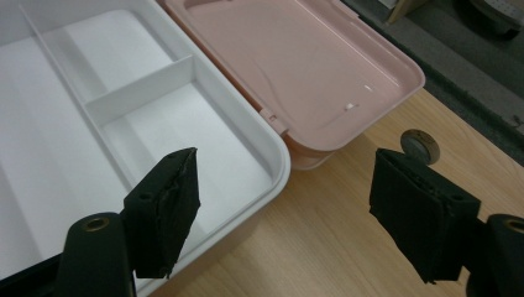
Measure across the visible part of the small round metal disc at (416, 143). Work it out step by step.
Actual span ≈ 4.8 cm
Edge pixels: (402, 135), (438, 156)
Span in pixels = sqrt((438 - 402)^2 + (156 - 135)^2) = 42 px
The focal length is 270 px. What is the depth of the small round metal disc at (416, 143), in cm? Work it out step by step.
Distance = focal length * actual span / span in pixels = 270 * 4.8 / 42 = 30.9 cm
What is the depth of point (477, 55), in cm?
133.3
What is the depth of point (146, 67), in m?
0.209
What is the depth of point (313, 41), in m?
0.263
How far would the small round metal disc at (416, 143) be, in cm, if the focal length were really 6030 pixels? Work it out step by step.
Distance = focal length * actual span / span in pixels = 6030 * 4.8 / 42 = 689.1 cm
